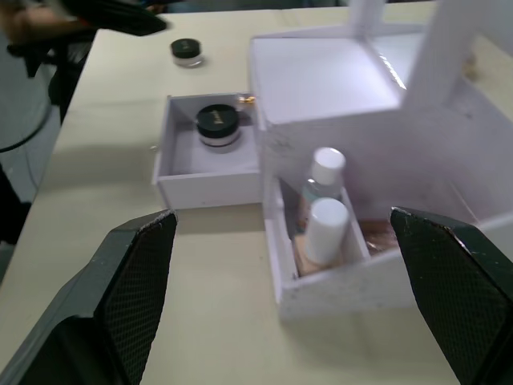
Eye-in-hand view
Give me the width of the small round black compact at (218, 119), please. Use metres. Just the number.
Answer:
0.049
